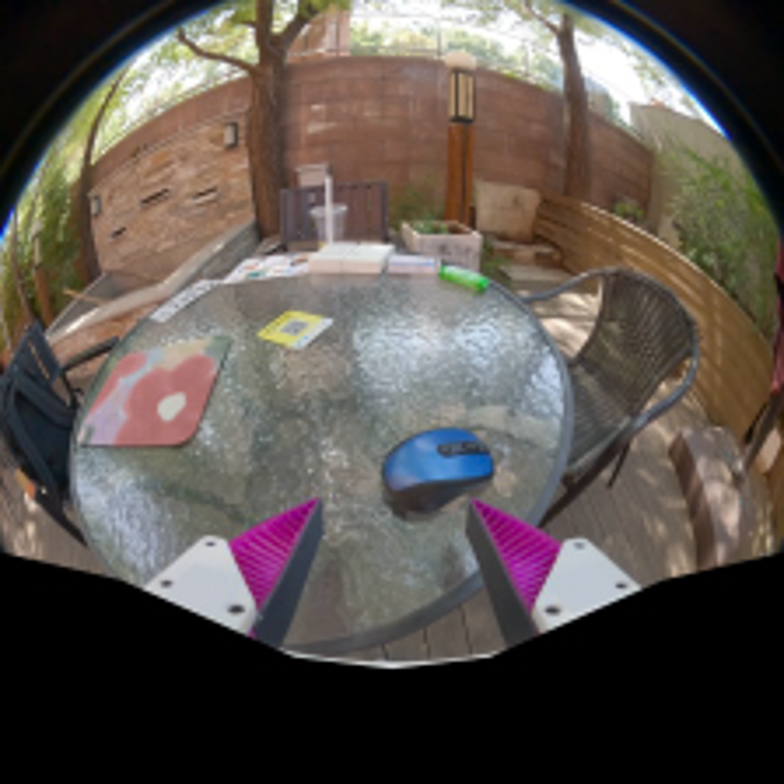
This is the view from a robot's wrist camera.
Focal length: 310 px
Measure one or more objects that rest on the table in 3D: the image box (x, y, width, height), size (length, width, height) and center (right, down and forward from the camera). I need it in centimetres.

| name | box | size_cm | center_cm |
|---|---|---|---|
| blue computer mouse | [382, 427, 112, 87] | [8.6, 5.5, 3.0] | [3.6, 6.2, 23.8] |

